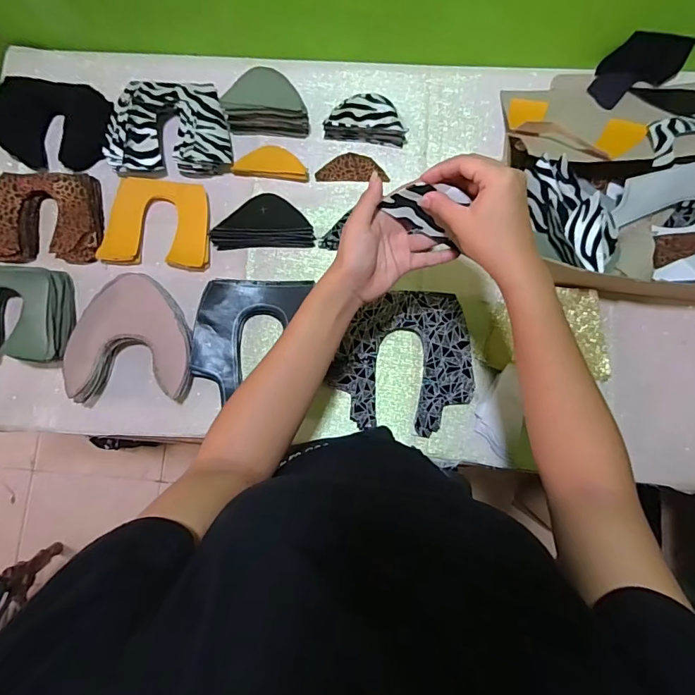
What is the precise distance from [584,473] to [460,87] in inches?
23.68

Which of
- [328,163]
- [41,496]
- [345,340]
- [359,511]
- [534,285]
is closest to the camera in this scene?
[534,285]

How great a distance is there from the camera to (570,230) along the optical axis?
582mm

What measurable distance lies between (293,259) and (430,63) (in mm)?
374

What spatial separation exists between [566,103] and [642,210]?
206 millimetres

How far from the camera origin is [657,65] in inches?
25.09

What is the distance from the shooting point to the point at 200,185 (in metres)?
0.649

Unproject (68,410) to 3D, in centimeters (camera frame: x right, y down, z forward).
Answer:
(-40.0, 9.0, 62.1)

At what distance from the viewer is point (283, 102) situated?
613 millimetres

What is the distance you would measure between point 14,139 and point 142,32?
0.854 ft

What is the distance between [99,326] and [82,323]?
30 millimetres

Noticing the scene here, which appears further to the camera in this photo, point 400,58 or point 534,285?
point 400,58

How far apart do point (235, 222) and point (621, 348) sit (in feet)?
1.880

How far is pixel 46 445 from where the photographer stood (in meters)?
1.390

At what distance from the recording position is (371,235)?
0.387m

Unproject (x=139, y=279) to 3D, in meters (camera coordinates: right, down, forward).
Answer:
(-0.288, -0.094, 0.600)

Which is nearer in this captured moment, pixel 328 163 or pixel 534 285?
pixel 534 285

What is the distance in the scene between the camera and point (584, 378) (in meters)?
0.360

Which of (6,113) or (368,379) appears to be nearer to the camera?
(368,379)

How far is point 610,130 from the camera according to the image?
58.5 cm

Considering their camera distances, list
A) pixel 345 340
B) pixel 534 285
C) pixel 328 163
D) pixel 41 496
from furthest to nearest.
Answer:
pixel 41 496 > pixel 328 163 > pixel 345 340 > pixel 534 285

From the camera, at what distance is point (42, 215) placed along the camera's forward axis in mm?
668

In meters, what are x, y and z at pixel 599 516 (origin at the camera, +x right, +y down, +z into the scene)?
(0.186, 0.125, 0.320)
